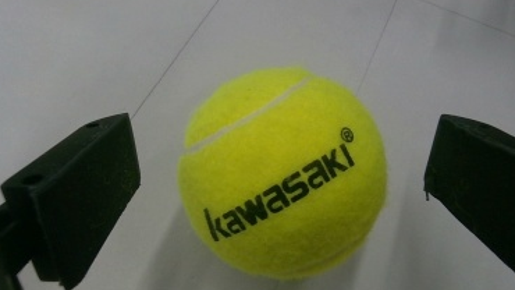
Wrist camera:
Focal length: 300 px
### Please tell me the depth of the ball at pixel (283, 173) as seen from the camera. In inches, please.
2.8

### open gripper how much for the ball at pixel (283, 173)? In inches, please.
2.3

